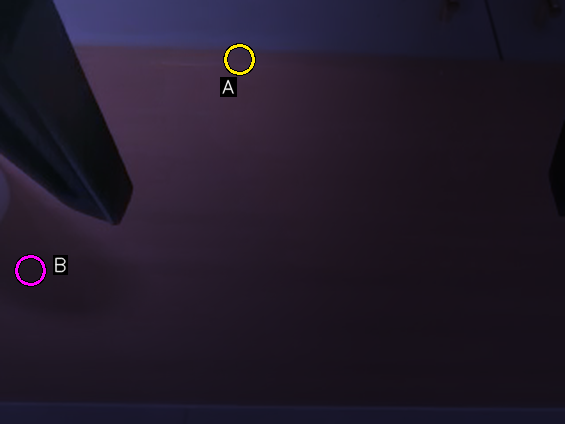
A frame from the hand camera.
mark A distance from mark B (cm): 36.3
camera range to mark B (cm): 63.7
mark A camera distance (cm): 39.9
